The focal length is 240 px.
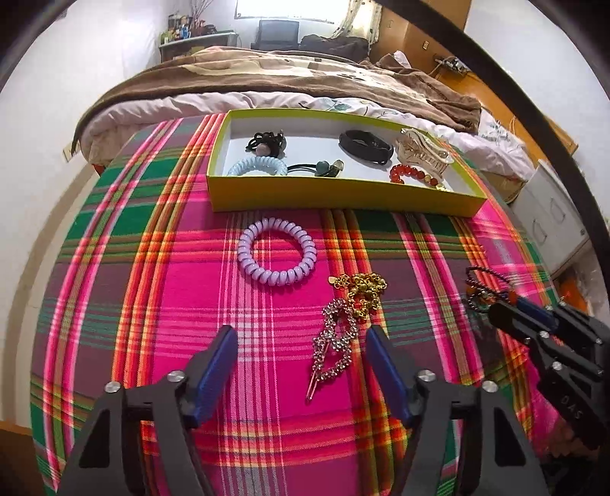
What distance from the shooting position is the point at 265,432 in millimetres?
97

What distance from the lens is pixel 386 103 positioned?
646 mm

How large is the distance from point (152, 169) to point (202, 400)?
239 mm

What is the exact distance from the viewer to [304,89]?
53.6cm

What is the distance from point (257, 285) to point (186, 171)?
15.1 cm

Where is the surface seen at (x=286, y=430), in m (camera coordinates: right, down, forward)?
(-0.008, 0.084, 0.099)

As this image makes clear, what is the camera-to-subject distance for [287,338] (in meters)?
0.128

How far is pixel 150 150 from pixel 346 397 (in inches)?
12.74

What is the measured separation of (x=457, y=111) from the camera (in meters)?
0.795

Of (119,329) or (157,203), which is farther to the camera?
(157,203)

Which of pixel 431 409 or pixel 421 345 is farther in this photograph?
pixel 421 345

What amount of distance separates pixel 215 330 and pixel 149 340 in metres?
0.044

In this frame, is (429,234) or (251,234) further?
(429,234)

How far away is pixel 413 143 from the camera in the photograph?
233 millimetres

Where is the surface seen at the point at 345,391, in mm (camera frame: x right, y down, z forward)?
(24, 68, 115)

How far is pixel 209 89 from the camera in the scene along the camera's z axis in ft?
1.566

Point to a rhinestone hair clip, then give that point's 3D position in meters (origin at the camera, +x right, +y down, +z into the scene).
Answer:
[336, 343], at (0.018, 0.041, 0.120)

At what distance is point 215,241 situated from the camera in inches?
6.23
